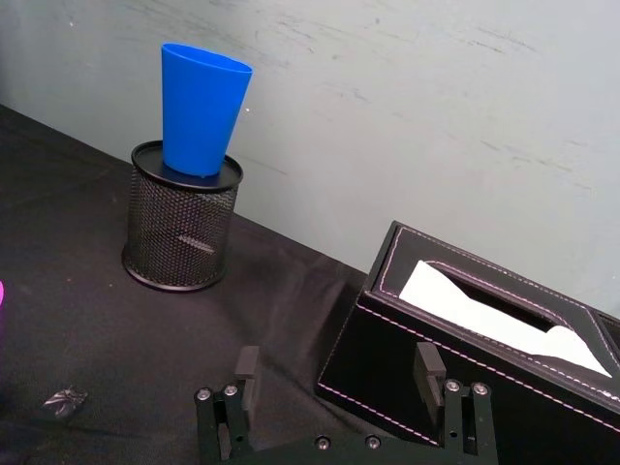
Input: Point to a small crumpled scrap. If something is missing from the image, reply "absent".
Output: column 64, row 400
